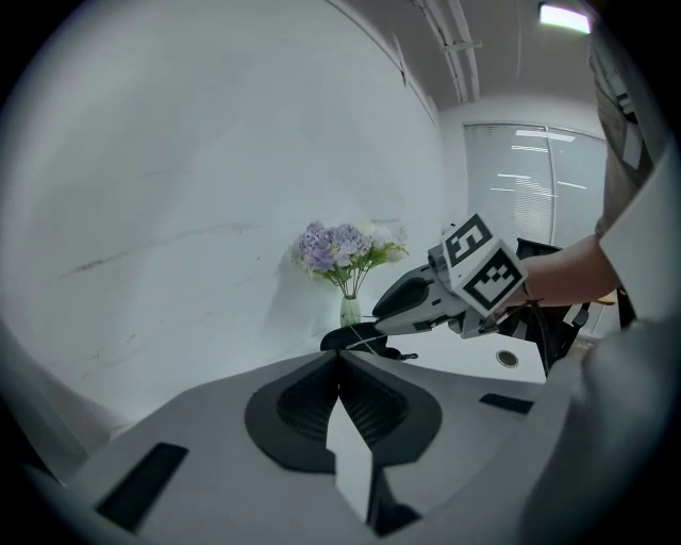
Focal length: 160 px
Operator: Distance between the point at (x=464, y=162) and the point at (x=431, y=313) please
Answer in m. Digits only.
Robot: 2.123
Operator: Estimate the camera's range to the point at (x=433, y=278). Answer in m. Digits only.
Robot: 0.196
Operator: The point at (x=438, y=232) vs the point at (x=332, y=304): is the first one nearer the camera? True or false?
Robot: False
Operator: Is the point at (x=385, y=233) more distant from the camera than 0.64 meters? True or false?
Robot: False
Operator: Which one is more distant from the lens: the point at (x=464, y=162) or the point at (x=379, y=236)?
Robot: point at (x=464, y=162)
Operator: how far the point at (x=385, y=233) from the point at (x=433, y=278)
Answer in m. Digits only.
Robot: 0.119
